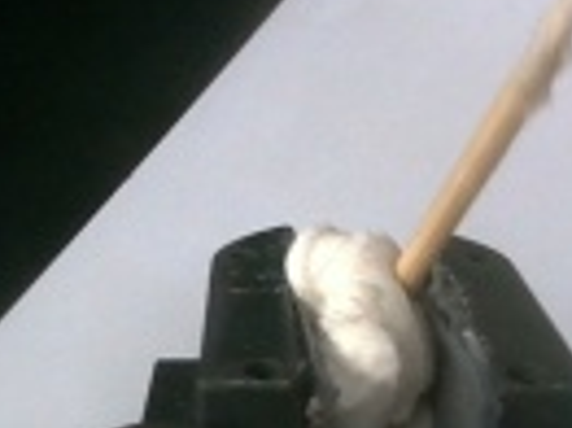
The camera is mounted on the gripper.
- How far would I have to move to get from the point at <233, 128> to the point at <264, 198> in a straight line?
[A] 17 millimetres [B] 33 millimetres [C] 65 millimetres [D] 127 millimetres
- [C] 65 millimetres
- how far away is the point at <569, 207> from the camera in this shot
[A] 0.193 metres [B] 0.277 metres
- [B] 0.277 metres
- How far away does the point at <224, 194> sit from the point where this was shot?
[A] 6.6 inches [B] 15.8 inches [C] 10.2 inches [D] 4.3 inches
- [B] 15.8 inches
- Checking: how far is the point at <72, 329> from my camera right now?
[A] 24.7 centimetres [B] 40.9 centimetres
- [B] 40.9 centimetres
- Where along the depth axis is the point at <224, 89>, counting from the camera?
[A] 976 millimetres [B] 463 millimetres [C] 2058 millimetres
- [B] 463 millimetres
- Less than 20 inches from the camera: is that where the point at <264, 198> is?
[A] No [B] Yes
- [B] Yes
